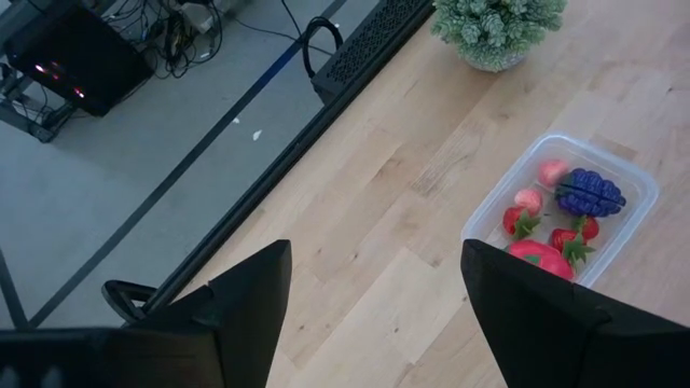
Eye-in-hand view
1. Give me the direct distance from the strawberry near (519,222) to the pink fruit near (554,168). (Unit: inches)
3.0 in
2. Determine whether the strawberry near (519,222) is narrower than 0.94 in. Write 1 for yes and 0 for no.
0
3. Looking at this photo, what's the depth of the pink fruit near (554,168) in inches?
15.2 in
